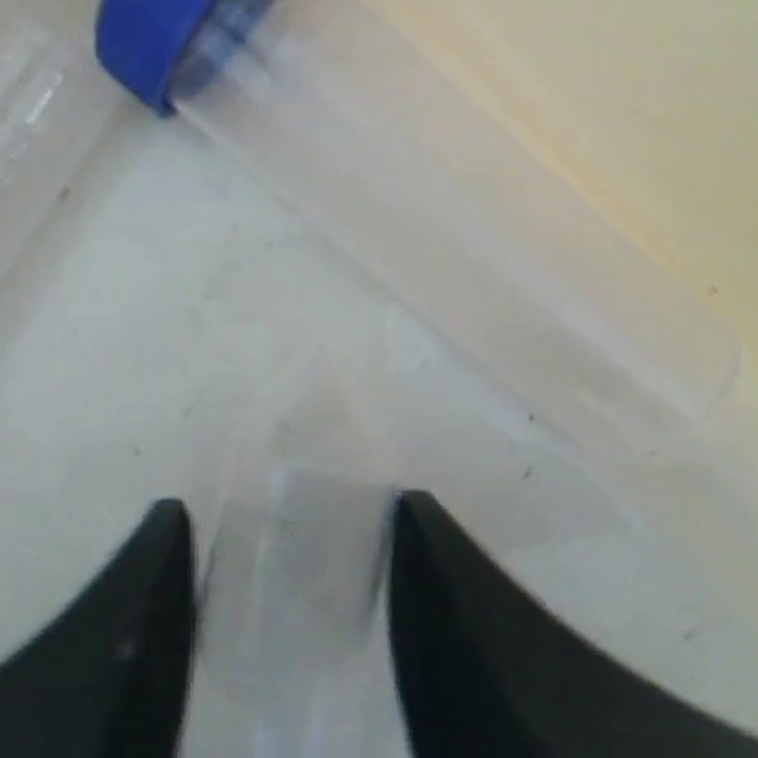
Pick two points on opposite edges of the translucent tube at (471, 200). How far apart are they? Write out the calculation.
Actual span ≈ 3.1 cm
Opposite edges: (393, 293), (520, 143)
Span in pixels = √((520 - 393)² + (293 - 143)²) = 197 px
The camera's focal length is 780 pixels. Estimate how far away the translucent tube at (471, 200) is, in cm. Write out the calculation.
Distance = focal length · actual span / span in pixels = 780 · 3.1 / 197 = 12.3 cm
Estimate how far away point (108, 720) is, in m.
0.071
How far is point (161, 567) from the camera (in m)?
0.096
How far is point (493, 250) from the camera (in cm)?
13.0
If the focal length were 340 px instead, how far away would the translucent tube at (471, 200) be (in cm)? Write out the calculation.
Distance = focal length · actual span / span in pixels = 340 · 3.1 / 197 = 5.4 cm
